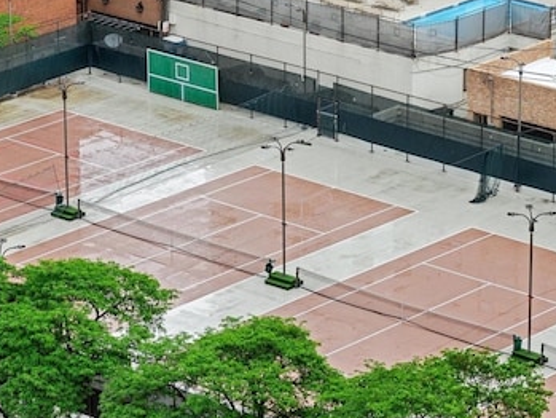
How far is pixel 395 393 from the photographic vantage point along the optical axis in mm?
76661

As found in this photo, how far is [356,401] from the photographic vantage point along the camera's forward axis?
77027 millimetres

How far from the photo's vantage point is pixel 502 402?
255 feet

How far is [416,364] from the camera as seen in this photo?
78.9m

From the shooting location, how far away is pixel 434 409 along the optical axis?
75920 mm

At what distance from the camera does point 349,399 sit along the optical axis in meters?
77.3

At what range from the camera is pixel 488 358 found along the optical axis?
78745 mm
